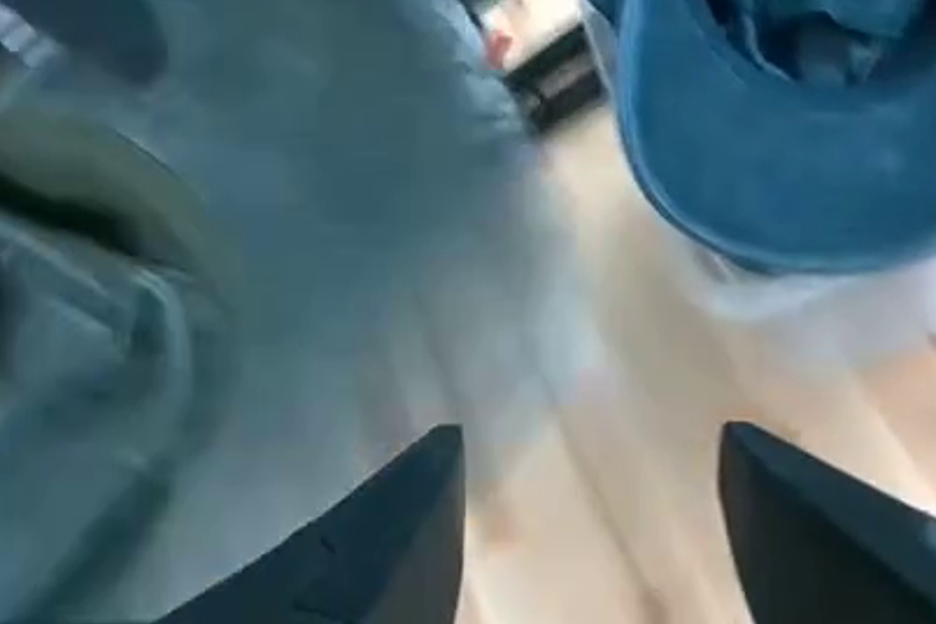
Input: How far laterally do the gripper fingers have to travel to be aligned with the hat at (844, 47)? Report lengths in cm. A rough figure will do. Write numbers in words.
Output: right by twelve centimetres
Input: What's the forward offset of the hat at (844, 47) from the fingertips along the tool axis? Report lengths in cm. A rough figure will do. Write numbers in words.
Output: twenty-six centimetres
Input: How far up or down in the gripper frame must the TCP shift to be aligned with the hat at (844, 47)? Report lengths in cm. A rough figure will do. Write numbers in words.
Output: up by six centimetres
